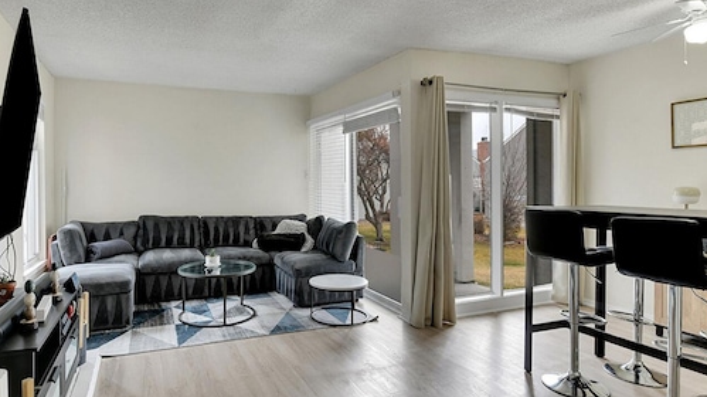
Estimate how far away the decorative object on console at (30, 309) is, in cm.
195.0
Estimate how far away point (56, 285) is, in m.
2.46
